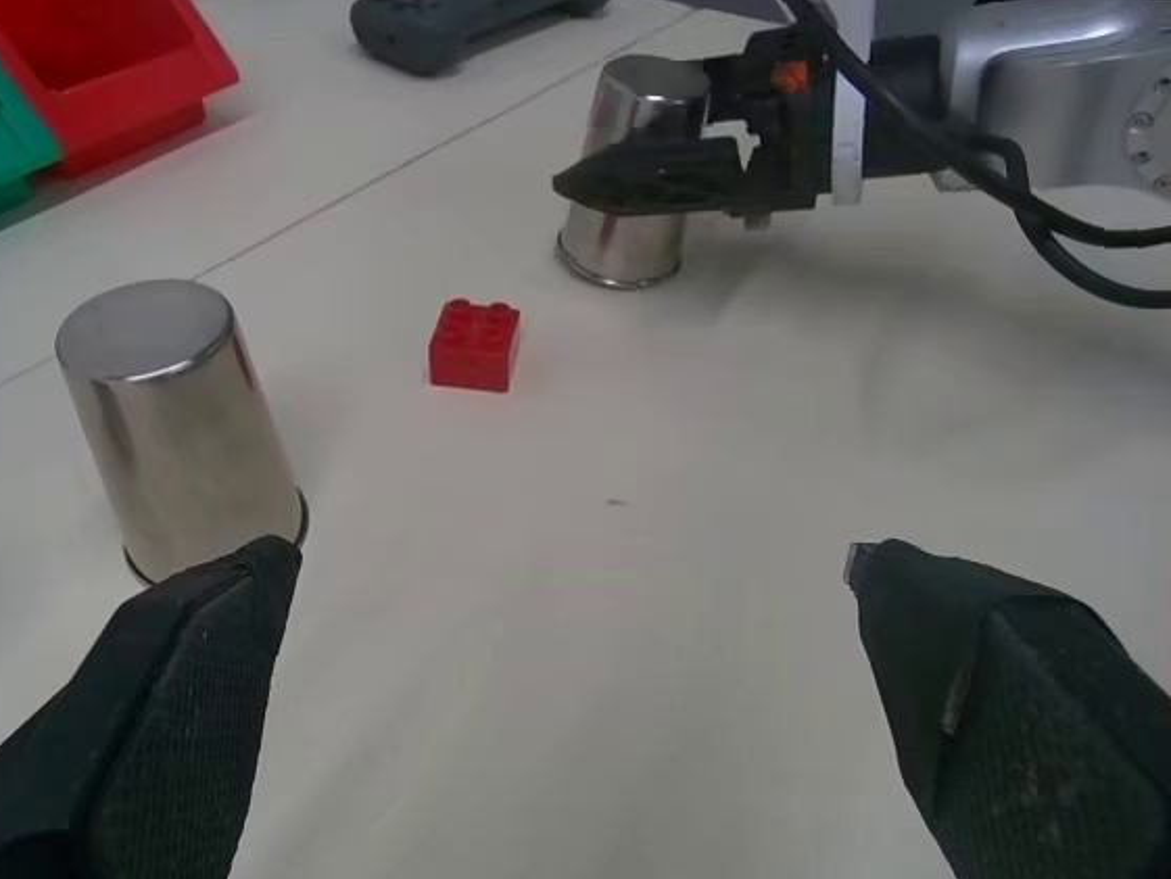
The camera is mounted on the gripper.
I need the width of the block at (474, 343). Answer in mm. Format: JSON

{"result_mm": 32}

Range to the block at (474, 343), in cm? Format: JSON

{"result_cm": 31.2}

